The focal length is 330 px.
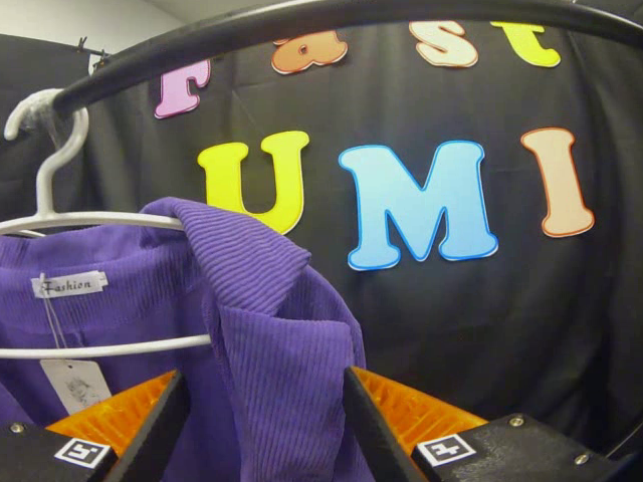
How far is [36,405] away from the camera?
143 mm

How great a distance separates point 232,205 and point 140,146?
0.420m

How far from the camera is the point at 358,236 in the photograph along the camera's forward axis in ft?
2.336

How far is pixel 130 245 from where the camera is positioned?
0.186 m

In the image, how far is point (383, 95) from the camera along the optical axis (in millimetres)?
708

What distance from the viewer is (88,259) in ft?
0.552

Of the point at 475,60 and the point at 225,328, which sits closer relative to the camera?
the point at 225,328

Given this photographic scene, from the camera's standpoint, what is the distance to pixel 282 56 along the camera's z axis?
769 mm

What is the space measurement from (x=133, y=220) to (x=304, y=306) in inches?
4.73

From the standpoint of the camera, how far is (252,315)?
15.7 centimetres

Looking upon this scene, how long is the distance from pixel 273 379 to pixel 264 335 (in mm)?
29

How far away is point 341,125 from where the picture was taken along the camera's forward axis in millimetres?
729

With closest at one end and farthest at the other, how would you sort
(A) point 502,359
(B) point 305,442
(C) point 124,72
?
(C) point 124,72, (B) point 305,442, (A) point 502,359

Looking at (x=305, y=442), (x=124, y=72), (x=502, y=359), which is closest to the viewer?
(x=124, y=72)

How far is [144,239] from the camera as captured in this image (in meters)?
0.189

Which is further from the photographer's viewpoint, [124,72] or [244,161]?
[244,161]

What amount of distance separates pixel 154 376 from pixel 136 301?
6.7 cm

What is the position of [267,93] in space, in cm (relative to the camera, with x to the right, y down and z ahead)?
(-13.1, -45.6, 77.5)

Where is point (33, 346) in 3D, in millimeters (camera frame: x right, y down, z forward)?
(-195, 90, 143)

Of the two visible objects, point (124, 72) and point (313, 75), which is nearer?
point (124, 72)

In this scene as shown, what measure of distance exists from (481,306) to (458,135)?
0.444m

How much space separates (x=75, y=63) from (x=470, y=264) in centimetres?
159.3

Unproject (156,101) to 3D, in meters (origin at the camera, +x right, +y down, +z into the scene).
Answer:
(-0.521, -0.523, 0.845)
